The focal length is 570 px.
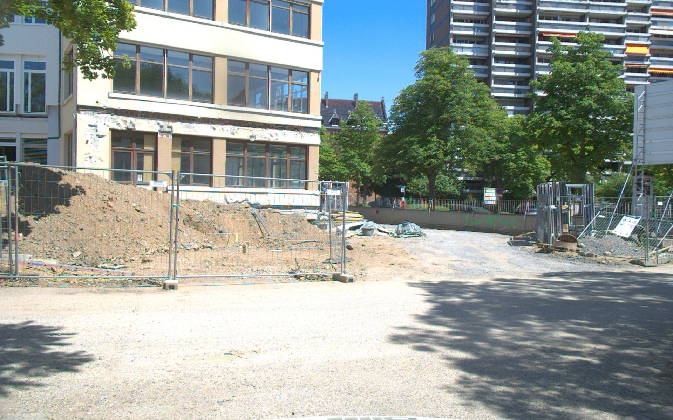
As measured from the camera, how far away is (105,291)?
973 cm

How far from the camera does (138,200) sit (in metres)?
17.9

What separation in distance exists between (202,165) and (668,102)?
78.6 feet

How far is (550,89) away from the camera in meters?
34.4

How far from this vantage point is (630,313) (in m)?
8.69

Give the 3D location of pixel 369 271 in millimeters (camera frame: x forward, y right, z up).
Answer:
(13439, 646, -1465)

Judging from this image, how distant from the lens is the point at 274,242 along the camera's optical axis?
18618 mm

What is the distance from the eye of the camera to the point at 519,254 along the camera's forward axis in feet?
63.1

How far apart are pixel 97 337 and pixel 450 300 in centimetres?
564

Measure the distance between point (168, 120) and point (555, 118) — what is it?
70.1ft

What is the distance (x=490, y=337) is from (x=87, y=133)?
24.9m

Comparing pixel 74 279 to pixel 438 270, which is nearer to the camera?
pixel 74 279

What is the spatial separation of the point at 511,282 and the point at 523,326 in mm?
4695

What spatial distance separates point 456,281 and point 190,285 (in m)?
5.50

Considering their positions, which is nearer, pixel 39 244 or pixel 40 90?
pixel 39 244

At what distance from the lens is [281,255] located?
54.4ft

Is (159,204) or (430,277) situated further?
(159,204)

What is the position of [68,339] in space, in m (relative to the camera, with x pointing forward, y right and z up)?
(6.36, -3.08, -1.43)

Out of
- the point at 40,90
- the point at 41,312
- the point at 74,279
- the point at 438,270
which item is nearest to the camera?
the point at 41,312

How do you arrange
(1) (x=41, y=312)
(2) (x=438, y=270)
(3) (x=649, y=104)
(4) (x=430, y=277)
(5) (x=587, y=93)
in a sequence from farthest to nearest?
1. (5) (x=587, y=93)
2. (3) (x=649, y=104)
3. (2) (x=438, y=270)
4. (4) (x=430, y=277)
5. (1) (x=41, y=312)

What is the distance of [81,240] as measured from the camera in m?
13.9

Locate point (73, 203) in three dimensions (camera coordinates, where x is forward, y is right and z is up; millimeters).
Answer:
(14868, -7048, 90)

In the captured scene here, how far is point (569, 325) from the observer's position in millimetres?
7658
